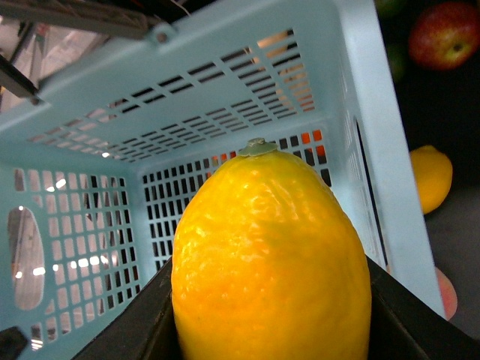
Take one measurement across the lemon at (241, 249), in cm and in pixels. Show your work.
Actual span: about 4.5 cm
Edge pixels: (173, 249), (362, 249)
Span in the image = 362 - 173 = 189 px
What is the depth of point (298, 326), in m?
0.058
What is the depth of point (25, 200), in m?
0.303
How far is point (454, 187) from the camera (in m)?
0.379
